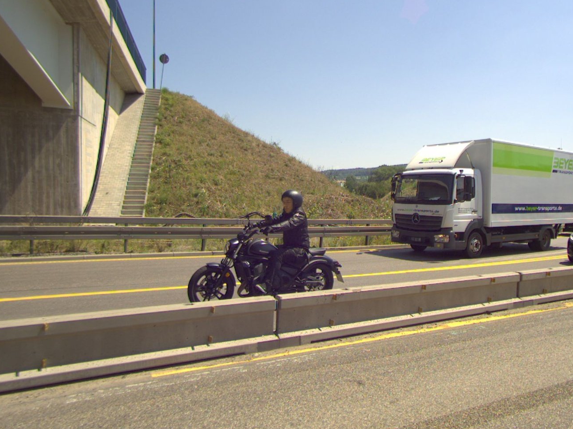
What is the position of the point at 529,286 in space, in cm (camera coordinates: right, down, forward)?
(383, 109, 666)

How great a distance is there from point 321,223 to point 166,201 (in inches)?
494

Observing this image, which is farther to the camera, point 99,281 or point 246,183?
point 246,183

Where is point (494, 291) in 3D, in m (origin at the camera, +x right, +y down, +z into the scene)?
(3.01, 1.06, 6.15)

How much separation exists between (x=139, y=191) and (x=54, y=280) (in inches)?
427

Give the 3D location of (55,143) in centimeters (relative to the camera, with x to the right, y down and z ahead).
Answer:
(-777, -231, 1512)

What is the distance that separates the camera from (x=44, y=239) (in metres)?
10.9

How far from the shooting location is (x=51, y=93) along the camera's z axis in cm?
1452

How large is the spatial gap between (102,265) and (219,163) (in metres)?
12.7

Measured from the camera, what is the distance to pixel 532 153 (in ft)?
45.7

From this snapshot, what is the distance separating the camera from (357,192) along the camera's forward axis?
22725mm

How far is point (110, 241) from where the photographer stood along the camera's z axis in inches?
498

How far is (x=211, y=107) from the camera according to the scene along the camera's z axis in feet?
88.7

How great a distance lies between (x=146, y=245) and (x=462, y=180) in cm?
953

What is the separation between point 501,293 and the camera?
20.3ft

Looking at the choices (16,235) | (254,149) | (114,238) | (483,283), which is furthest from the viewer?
(254,149)

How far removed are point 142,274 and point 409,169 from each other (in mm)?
8912

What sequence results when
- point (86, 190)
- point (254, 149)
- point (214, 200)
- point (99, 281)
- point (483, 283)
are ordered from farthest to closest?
1. point (254, 149)
2. point (214, 200)
3. point (86, 190)
4. point (99, 281)
5. point (483, 283)

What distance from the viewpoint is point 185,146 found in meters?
21.3

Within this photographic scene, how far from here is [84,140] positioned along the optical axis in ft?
54.3

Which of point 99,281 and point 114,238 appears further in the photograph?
point 114,238

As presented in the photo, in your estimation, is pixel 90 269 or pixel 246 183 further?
pixel 246 183

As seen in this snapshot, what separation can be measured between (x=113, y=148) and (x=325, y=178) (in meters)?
11.0
